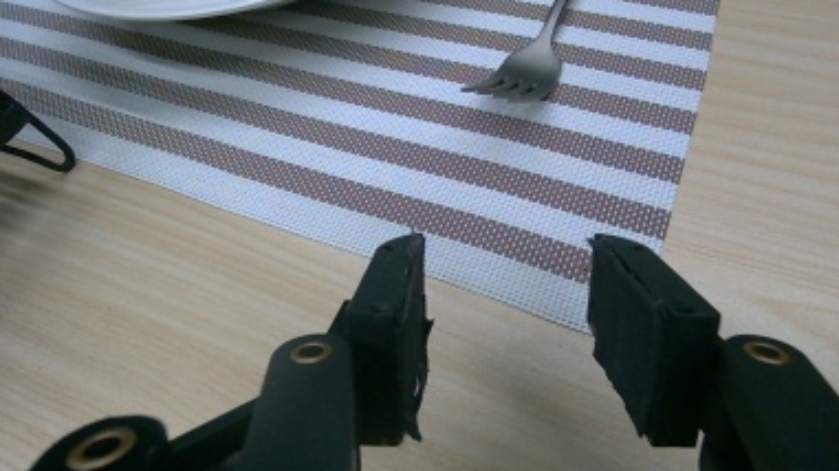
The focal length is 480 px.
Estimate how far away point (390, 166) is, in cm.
17.4
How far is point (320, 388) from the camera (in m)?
0.060
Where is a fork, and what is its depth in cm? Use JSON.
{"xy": [522, 80], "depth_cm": 18.3}
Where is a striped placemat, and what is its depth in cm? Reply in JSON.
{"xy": [289, 113], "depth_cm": 19.3}
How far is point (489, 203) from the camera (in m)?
0.162
